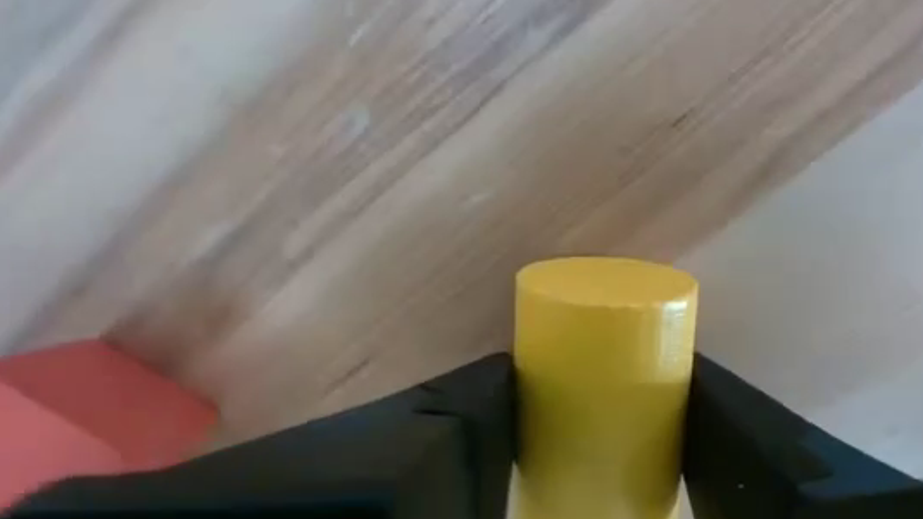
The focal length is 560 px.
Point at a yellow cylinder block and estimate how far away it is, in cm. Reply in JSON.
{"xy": [601, 375], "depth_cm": 8.4}
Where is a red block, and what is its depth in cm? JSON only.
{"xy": [71, 407], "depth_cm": 9.9}
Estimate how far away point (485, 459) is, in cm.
7.4
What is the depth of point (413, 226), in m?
0.108
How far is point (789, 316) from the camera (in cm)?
11.0
